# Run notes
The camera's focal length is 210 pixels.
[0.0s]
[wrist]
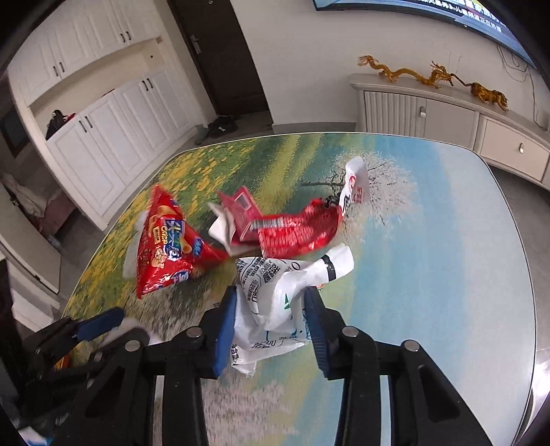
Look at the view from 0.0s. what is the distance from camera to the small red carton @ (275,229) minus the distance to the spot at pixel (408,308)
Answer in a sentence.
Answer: With the spot at pixel (408,308) set to zero depth, the small red carton @ (275,229) sits at 4.3 cm.
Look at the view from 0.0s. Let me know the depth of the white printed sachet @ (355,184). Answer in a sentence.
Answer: The camera sees the white printed sachet @ (355,184) at a depth of 16.9 cm.
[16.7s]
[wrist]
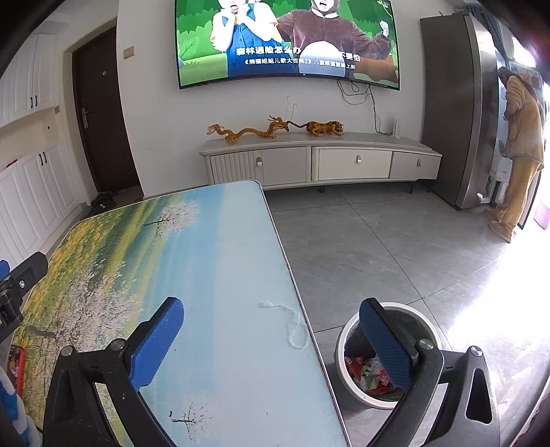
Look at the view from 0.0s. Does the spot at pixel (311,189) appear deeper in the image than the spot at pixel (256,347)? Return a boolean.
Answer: True
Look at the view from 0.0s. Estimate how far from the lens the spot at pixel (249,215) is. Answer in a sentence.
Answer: The image puts the spot at pixel (249,215) at a depth of 16.0 cm.
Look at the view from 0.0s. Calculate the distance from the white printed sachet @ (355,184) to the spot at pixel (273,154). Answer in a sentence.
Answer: The white printed sachet @ (355,184) and the spot at pixel (273,154) are 13.4 cm apart.
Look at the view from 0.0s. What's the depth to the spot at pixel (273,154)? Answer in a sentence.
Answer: The spot at pixel (273,154) appears at a camera distance of 26.3 cm.
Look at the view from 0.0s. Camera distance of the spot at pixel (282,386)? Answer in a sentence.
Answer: The camera sees the spot at pixel (282,386) at a depth of 10.1 cm.
